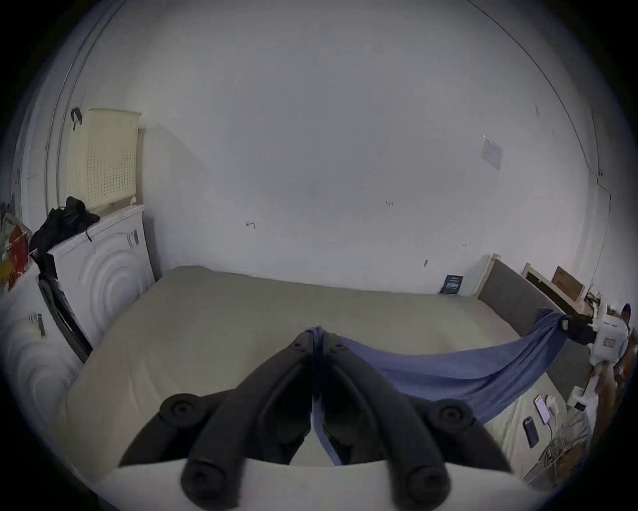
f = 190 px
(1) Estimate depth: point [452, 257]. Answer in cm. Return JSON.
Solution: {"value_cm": 99.8}
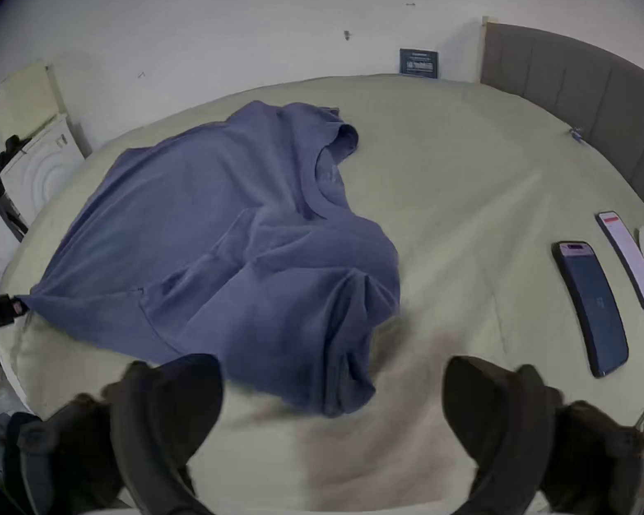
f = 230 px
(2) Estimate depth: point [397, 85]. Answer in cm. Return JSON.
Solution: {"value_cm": 54.8}
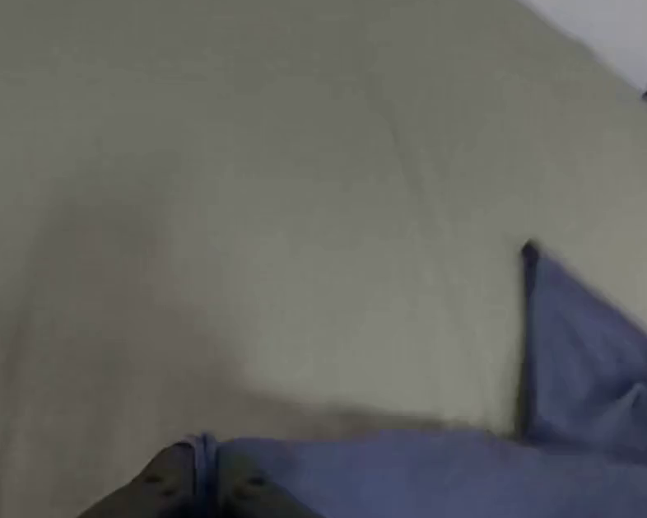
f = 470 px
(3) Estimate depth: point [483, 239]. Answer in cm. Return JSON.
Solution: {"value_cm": 31.4}
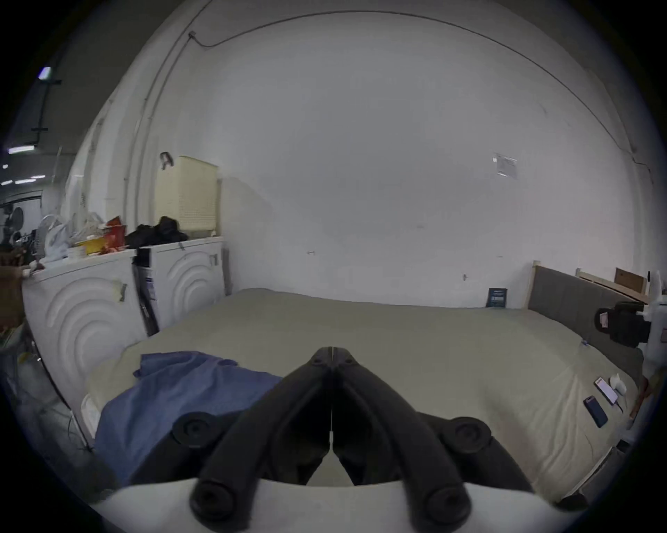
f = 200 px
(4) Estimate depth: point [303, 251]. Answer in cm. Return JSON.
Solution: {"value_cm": 120.7}
